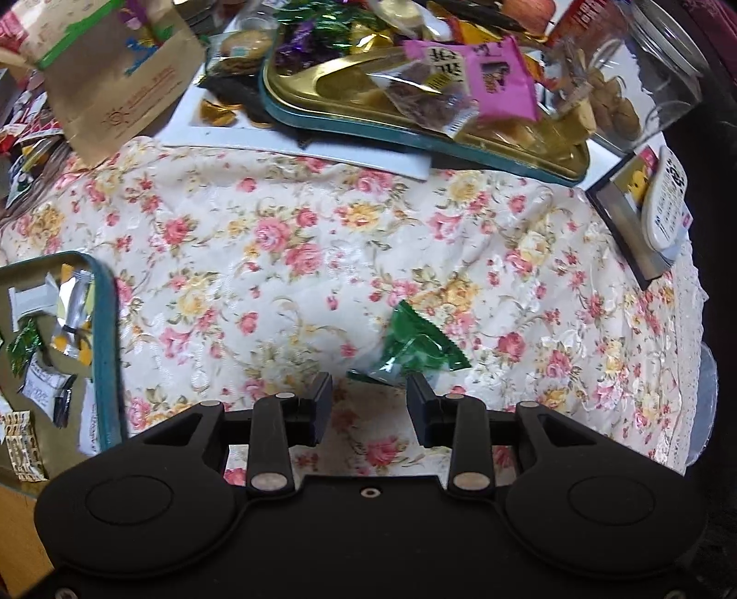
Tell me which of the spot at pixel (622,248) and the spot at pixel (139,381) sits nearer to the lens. the spot at pixel (139,381)
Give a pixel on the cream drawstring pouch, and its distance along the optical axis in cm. No cream drawstring pouch in view, so I can't say.
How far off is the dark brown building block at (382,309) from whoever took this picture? I don't see the dark brown building block anywhere in the frame.
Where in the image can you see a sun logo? (117,117)
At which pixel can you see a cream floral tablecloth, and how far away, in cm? (286,240), 23.7 centimetres
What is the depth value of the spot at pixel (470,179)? 24.4 centimetres
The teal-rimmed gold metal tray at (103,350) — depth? 18.4 centimetres
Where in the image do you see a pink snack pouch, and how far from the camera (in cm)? (498,78), 21.0 centimetres
